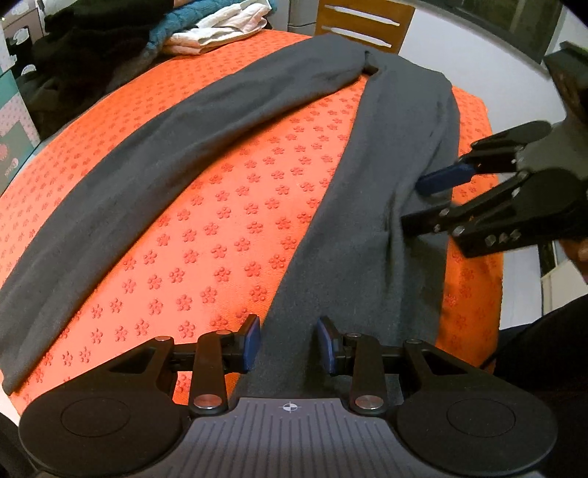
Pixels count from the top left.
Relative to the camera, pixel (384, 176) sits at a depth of 23 cm.
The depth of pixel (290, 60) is 36 cm.
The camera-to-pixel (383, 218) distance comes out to 20 cm.
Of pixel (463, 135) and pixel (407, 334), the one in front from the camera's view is pixel (407, 334).
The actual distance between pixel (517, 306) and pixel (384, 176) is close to 114 cm.
